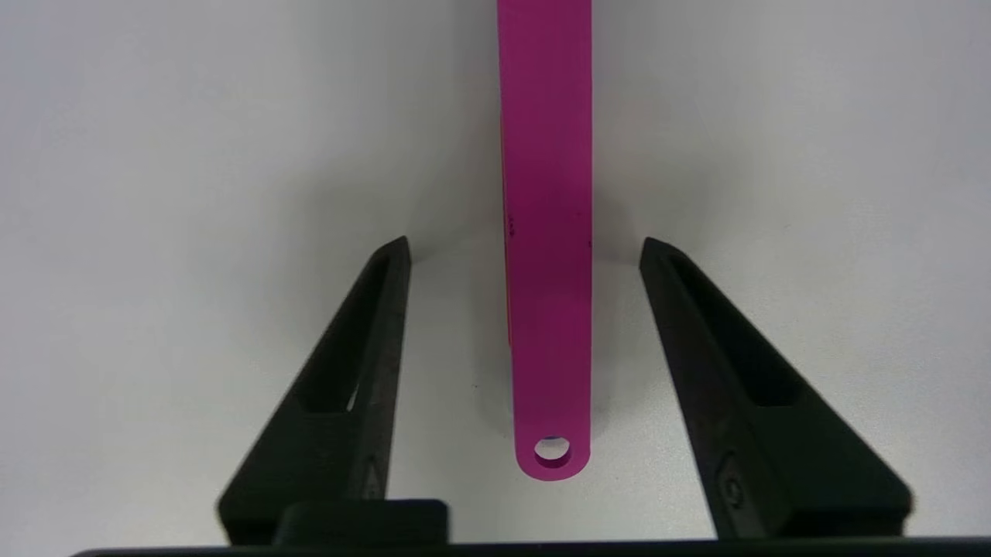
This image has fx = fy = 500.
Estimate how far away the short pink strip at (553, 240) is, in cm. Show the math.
True span ≈ 2.0 cm
Endpoints: (504, 240), (592, 240)
Span in pixels = 592 − 504 = 88 px
Distance from the camera = focal length × true span ÷ span in pixels = 500 × 2.0 ÷ 88 = 11.4 cm
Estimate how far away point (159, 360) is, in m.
0.139
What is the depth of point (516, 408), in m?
0.125
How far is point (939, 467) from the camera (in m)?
0.145
